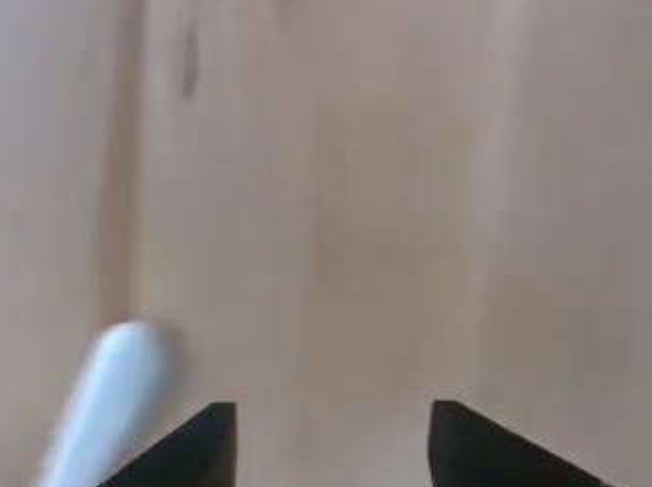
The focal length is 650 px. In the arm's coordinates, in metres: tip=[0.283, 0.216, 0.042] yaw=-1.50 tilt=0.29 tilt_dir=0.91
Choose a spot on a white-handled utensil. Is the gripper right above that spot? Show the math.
White-handled utensil: pixel (103, 399)
Going straight down, the gripper lands at: (368, 369)
Offset right in the image ≈ -0.064 m
Offset up in the image ≈ -0.009 m
Image right, in the arm's axes = (cos(yaw), sin(yaw)) = (cos(-1.50), sin(-1.50)) = (0.071, -0.997)
Image up, in the arm's axes = (-sin(yaw), cos(yaw)) = (0.997, 0.071)
Move = offset right × image right + offset up × image up = -0.064 × (0.071, -0.997) + (-0.009) × (0.997, 0.071) = (-0.014, 0.063) m
New position = tip + move = (0.283, 0.216) + (-0.014, 0.063) = (0.269, 0.279) m
Length of the move = √((-0.014)² + 0.063²) = 0.065 m
Lined up (within 0.02 m)? 0.065 ≥ 0.02, so no
